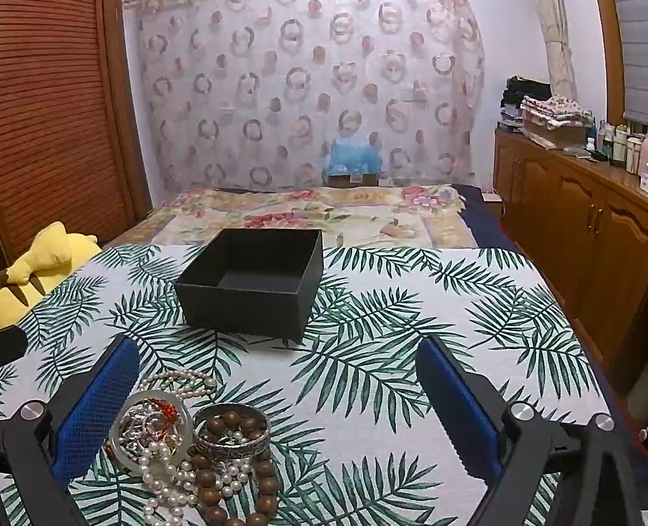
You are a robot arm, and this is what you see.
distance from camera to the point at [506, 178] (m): 1.90
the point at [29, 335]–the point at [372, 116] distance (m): 2.12
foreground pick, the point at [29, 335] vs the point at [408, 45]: point at [29, 335]
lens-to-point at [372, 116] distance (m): 2.03
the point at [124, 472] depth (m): 0.19
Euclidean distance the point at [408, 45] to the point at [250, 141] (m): 1.23
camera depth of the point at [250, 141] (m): 2.13
